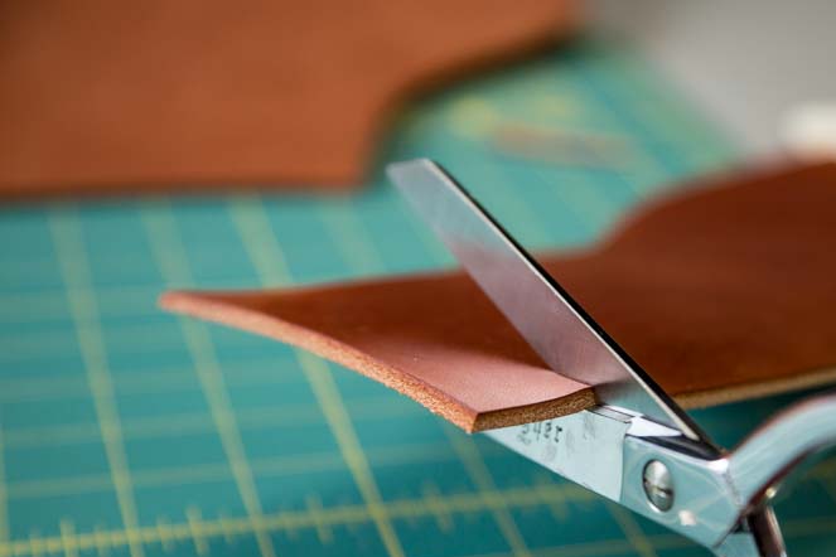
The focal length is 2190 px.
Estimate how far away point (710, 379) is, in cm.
47.8
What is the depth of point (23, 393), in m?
0.568
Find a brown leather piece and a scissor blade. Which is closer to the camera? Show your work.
Brown leather piece: at (647, 289), depth: about 52.4 cm
Scissor blade: at (535, 296), depth: about 44.5 cm
Compare the depths: 44.5 < 52.4
Closer: scissor blade
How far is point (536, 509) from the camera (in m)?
0.534
